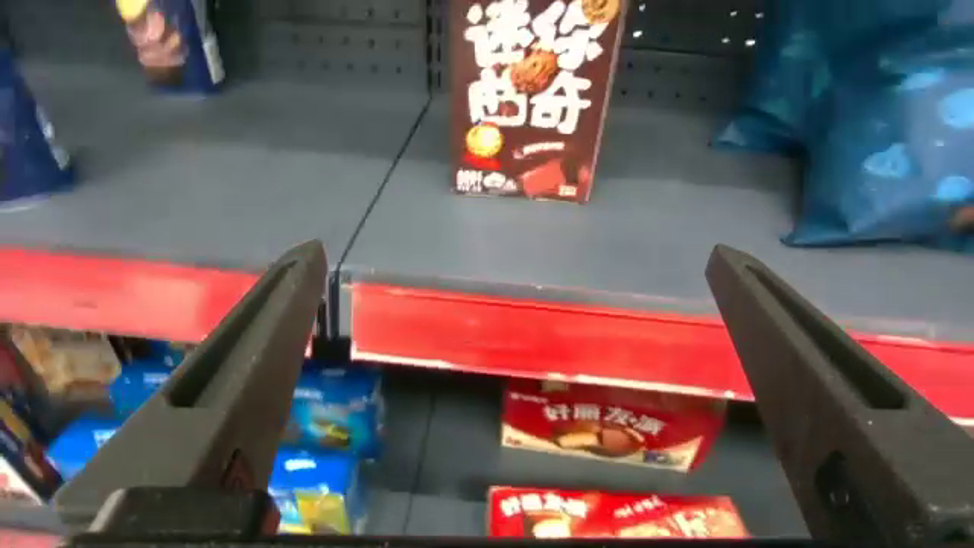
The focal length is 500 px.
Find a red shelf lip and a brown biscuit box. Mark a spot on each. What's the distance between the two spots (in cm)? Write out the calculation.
Red shelf lip: at (140, 297), depth ~ 26.4 cm
Brown biscuit box: at (533, 46), depth ~ 26.8 cm
Offset across the image ~ 25.2 cm
Depth offset = 26.8 - 26.4 = 0.4 cm
Straight-line distance = sqrt(offset across the image**2 + depth offset**2) = sqrt(25.2**2 + 0.4**2) = 25.2 cm
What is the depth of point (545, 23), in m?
0.261
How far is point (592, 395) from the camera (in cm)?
59.1
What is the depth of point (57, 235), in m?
0.271
